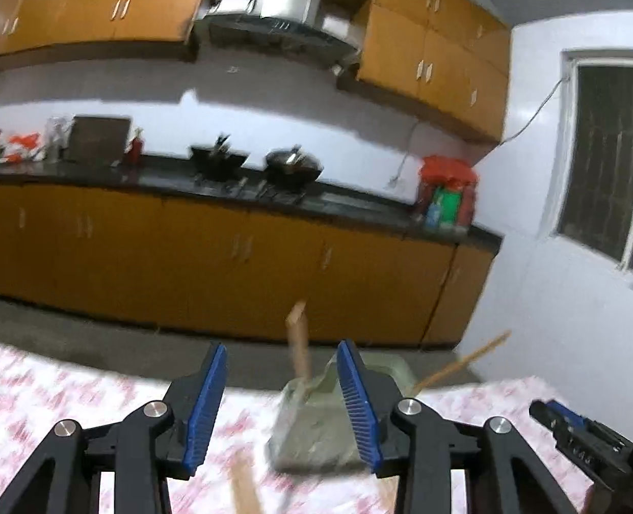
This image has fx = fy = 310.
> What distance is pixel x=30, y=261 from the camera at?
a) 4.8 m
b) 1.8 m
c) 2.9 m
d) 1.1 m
d) 1.1 m
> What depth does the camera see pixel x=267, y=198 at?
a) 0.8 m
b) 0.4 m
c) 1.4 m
c) 1.4 m
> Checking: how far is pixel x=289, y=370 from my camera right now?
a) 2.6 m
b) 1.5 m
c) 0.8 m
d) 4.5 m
b) 1.5 m
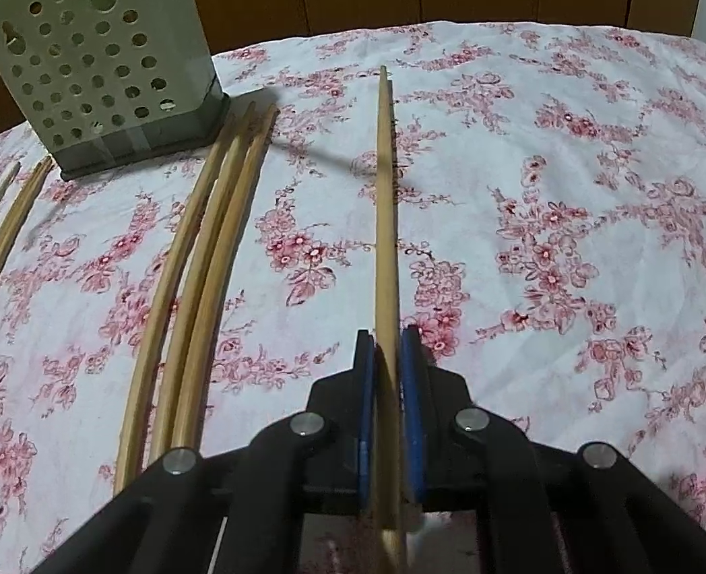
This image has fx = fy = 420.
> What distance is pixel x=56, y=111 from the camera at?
0.2 m
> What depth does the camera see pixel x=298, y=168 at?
0.2 m
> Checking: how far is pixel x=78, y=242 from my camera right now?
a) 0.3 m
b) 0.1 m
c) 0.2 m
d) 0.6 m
c) 0.2 m
